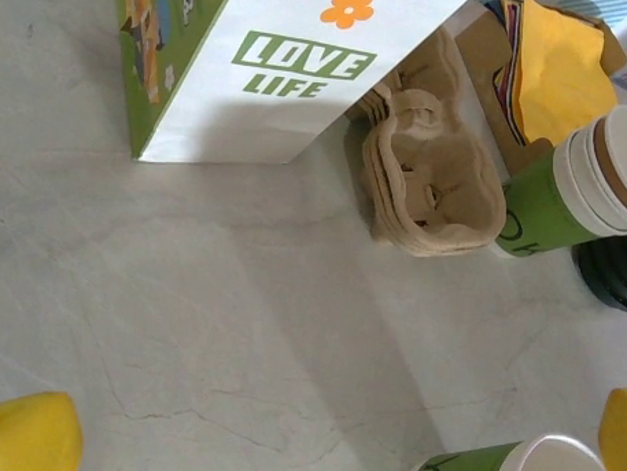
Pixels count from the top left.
What distance separates the spot at pixel (x=461, y=320) from the camera?
A: 42.9cm B: 72.6cm C: 207.3cm D: 122.7cm
A: 42.9cm

What's the z-distance of the spot at pixel (x=323, y=25) from the camera?
A: 109.0cm B: 229.4cm C: 51.8cm D: 24.6cm
D: 24.6cm

Quick one: depth of the spot at pixel (x=257, y=120)?
A: 46.7cm B: 68.7cm C: 31.7cm
C: 31.7cm

What is the Euclidean distance between the spot at pixel (x=257, y=120) and the spot at pixel (x=222, y=120)?
A: 2.0cm B: 4.1cm C: 8.3cm D: 16.8cm
A: 2.0cm

Less than 40cm between the lens and the spot at pixel (x=339, y=18)?
A: Yes B: No
A: Yes

I want to know how far the spot at pixel (x=222, y=120) is from the camera.
A: 14.1cm B: 31.0cm
B: 31.0cm

Does the spot at pixel (x=174, y=338) lie beyond 69cm of the camera?
A: No B: Yes
A: No

